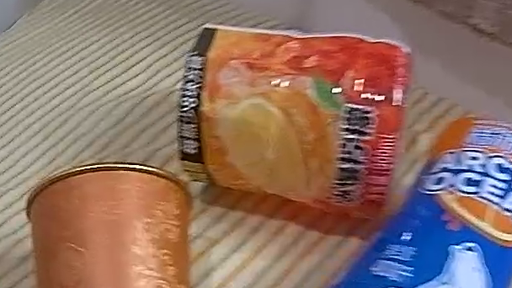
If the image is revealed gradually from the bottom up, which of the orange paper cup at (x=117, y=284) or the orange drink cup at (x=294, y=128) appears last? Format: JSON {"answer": "the orange drink cup"}
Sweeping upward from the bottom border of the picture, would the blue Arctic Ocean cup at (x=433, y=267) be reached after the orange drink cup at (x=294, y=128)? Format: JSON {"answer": "no"}
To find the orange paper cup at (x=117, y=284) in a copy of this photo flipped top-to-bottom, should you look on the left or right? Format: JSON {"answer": "left"}
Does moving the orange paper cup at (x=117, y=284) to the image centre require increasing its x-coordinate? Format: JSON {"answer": "yes"}
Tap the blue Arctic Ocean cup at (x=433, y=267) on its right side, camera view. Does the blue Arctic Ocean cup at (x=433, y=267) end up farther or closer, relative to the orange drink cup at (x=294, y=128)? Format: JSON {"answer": "closer"}
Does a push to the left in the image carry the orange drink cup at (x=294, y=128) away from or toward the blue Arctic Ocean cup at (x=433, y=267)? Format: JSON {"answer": "away from"}
